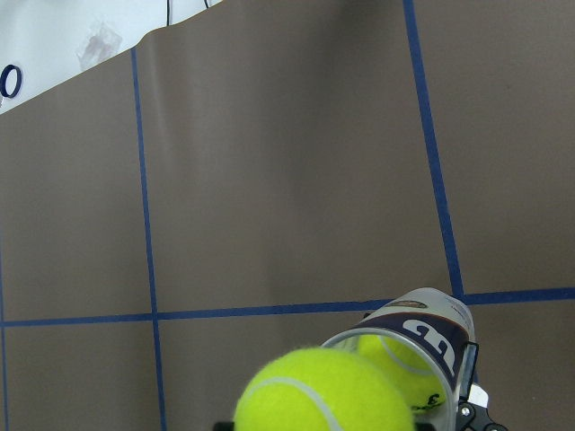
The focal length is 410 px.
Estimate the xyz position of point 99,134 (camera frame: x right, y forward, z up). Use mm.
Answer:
(-297, 654, 126)

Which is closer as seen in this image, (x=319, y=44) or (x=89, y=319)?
(x=319, y=44)

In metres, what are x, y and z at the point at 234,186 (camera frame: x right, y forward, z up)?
(-0.066, 0.520, 0.035)

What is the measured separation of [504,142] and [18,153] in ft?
2.617

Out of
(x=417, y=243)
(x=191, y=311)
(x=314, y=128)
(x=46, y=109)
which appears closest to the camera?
(x=417, y=243)

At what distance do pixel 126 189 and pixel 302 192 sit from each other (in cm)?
29.5

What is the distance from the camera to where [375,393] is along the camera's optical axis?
4.62 inches

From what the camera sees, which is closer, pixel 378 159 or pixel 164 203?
pixel 378 159

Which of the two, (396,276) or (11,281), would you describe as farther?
(11,281)

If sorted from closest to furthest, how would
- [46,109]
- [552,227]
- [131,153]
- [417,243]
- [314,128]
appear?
[552,227] → [417,243] → [314,128] → [131,153] → [46,109]

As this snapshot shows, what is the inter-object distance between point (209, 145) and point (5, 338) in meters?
0.571

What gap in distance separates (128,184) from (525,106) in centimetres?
51.6

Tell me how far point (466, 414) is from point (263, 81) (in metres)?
0.411

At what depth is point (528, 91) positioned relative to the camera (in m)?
0.366

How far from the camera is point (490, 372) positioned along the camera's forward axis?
0.372m

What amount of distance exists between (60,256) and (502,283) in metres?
0.653

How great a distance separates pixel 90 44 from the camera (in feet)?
2.735

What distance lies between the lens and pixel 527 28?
36.7 centimetres

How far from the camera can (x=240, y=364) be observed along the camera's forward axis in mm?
506

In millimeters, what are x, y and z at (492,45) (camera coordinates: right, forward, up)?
(189, 381, 156)

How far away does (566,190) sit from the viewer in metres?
0.349

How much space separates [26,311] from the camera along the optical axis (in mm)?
732

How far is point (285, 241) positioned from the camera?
1.581 ft
